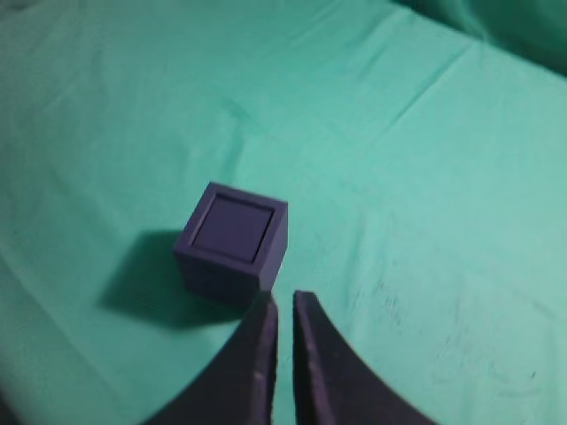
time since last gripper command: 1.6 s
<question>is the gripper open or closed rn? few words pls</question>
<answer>Closed, or very nearly</answer>
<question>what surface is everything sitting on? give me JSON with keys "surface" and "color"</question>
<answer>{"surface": "cloth", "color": "green"}</answer>
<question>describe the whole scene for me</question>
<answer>A dark, boxy object with a flat square top sits on a slightly wrinkled green cloth. Two dark, narrow gripper fingers reach in from the bottom of the frame, close together. The rest of the cloth in view looks empty.</answer>
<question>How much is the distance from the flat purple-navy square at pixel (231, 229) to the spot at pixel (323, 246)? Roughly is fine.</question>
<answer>Just about 0.12 m.</answer>
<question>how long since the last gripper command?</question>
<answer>The last gripper command was 1.6 s ago.</answer>
